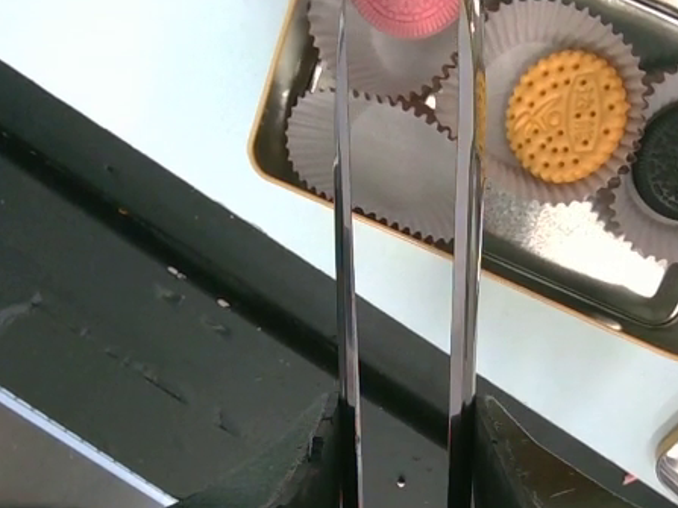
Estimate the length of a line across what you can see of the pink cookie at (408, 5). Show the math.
Physical size ≈ 3.4 cm
Edges: (355, 5), (458, 5)
Size in the image = 458 - 355 = 103 px
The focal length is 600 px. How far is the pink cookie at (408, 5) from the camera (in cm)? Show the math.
Depth = focal length × physical size / size in the image = 600 × 3.4 / 103 = 19.8 cm
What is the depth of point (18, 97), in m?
0.285
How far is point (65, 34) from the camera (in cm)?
26.9
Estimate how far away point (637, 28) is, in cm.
22.0
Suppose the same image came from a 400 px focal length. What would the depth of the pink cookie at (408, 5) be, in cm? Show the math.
Depth = focal length × physical size / size in the image = 400 × 3.4 / 103 = 13.2 cm
